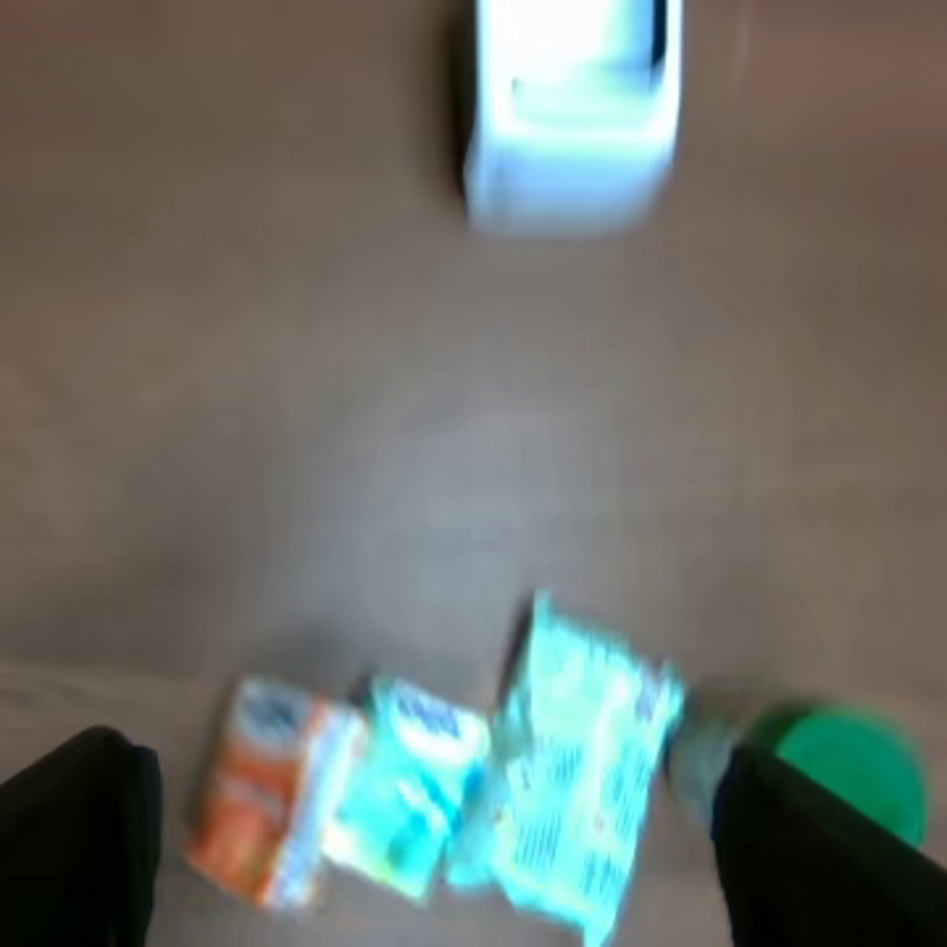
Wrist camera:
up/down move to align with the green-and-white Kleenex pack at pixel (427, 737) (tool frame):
Down 170 millimetres.
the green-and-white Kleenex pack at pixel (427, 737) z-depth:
339 millimetres.
